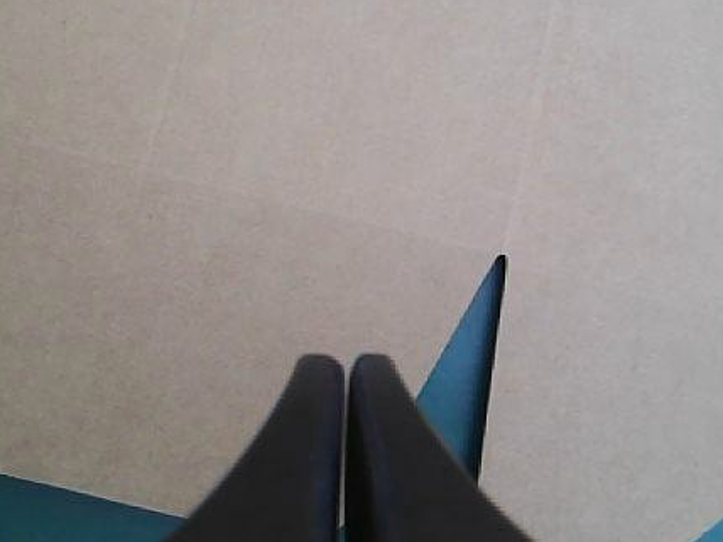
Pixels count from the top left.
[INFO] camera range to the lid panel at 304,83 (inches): 11
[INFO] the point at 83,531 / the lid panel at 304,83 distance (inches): 6
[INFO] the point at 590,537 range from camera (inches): 10
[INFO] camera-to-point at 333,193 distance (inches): 10
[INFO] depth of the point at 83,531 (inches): 10
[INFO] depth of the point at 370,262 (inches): 10
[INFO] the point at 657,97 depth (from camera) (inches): 11
